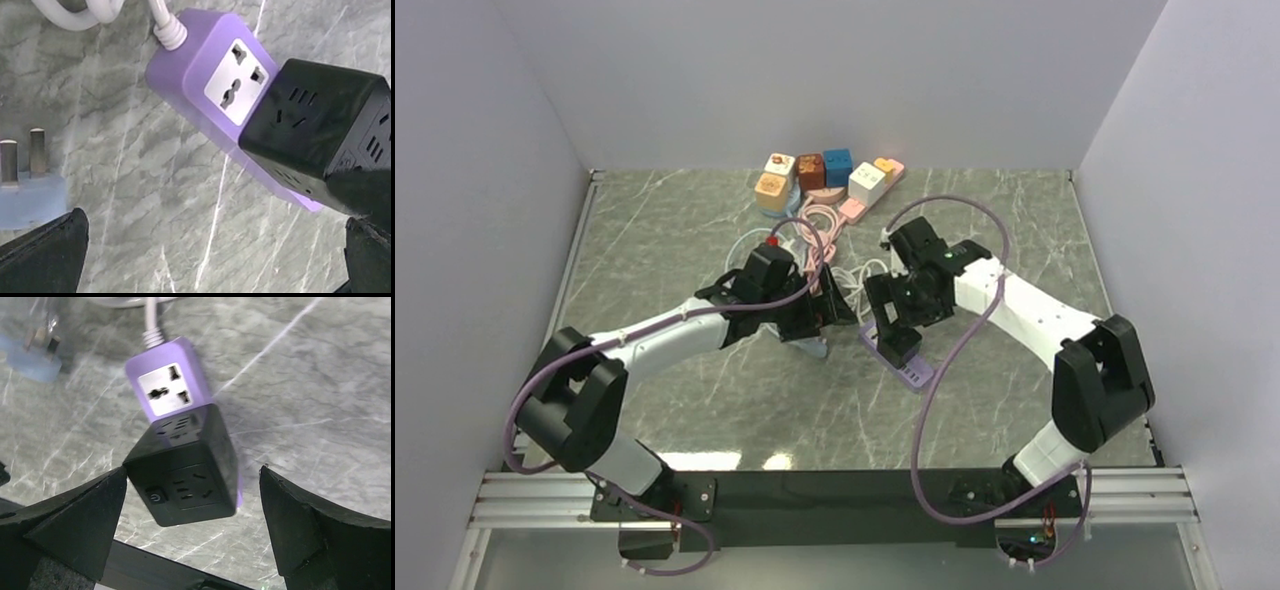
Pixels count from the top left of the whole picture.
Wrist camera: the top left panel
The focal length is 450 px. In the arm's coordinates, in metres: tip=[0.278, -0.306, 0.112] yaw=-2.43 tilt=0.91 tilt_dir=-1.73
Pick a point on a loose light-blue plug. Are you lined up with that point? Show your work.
Loose light-blue plug: at (3, 192)
Going straight down, the gripper lands at: (76, 156)
Offset right in the picture ≈ -0.043 m
Offset up in the picture ≈ 0.003 m
Picture right, in the arm's axes = (cos(yaw), sin(yaw)) = (cos(-2.43), sin(-2.43)) = (-0.757, -0.653)
Picture up, in the arm's axes = (-sin(yaw), cos(yaw)) = (0.653, -0.757)
Move = offset right * picture right + offset up * picture up = -0.043 * (-0.757, -0.653) + 0.003 * (0.653, -0.757) = (0.035, 0.026) m
Goal = tip + move = (0.278, -0.306) + (0.035, 0.026) = (0.313, -0.280) m
Distance to move = sqrt(0.035^2 + 0.026^2) = 0.044 m
Lined up (within 0.02 m)? 0.044 >= 0.02, so no
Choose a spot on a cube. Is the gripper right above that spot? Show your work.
Cube: at (332, 128)
Going straight down, the gripper lands at: (76, 156)
Offset right in the picture ≈ 0.090 m
Offset up in the picture ≈ 0.014 m
Picture right, in the arm's axes = (cos(yaw), sin(yaw)) = (cos(-2.43), sin(-2.43)) = (-0.757, -0.653)
Picture up, in the arm's axes = (-sin(yaw), cos(yaw)) = (0.653, -0.757)
Move = offset right * picture right + offset up * picture up = 0.090 * (-0.757, -0.653) + 0.014 * (0.653, -0.757) = (-0.059, -0.069) m
Goal = tip + move = (0.278, -0.306) + (-0.059, -0.069) = (0.219, -0.375) m
Distance to move = sqrt((-0.059)^2 + (-0.069)^2) = 0.091 m
Lined up (within 0.02 m)? 0.091 >= 0.02, so no
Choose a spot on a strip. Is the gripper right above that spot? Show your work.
Strip: at (211, 82)
Going straight down, the gripper lands at: (76, 156)
Offset right in the picture ≈ 0.058 m
Offset up in the picture ≈ 0.033 m
Picture right, in the arm's axes = (cos(yaw), sin(yaw)) = (cos(-2.43), sin(-2.43)) = (-0.757, -0.653)
Picture up, in the arm's axes = (-sin(yaw), cos(yaw)) = (0.653, -0.757)
Move = offset right * picture right + offset up * picture up = 0.058 * (-0.757, -0.653) + 0.033 * (0.653, -0.757) = (-0.022, -0.063) m
Goal = tip + move = (0.278, -0.306) + (-0.022, -0.063) = (0.256, -0.369) m
Distance to move = sqrt((-0.022)^2 + (-0.063)^2) = 0.067 m
Lined up (within 0.02 m)? 0.067 >= 0.02, so no
